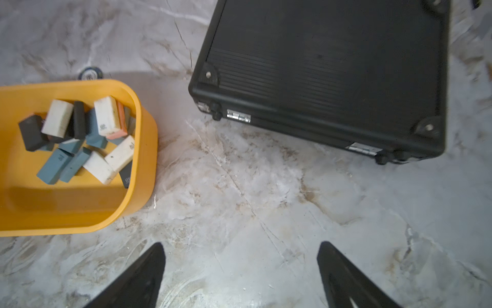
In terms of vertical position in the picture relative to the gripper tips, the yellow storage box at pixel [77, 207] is further up.
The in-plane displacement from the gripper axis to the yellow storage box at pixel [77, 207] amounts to 23.4 centimetres left and 8.4 centimetres down.
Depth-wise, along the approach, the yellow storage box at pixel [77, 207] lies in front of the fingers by 12.2 centimetres.
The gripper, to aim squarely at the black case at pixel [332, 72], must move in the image up.
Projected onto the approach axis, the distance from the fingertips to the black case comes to 16.1 centimetres.
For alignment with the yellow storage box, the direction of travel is left.
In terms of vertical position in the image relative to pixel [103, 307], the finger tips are further up.
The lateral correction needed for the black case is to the right.
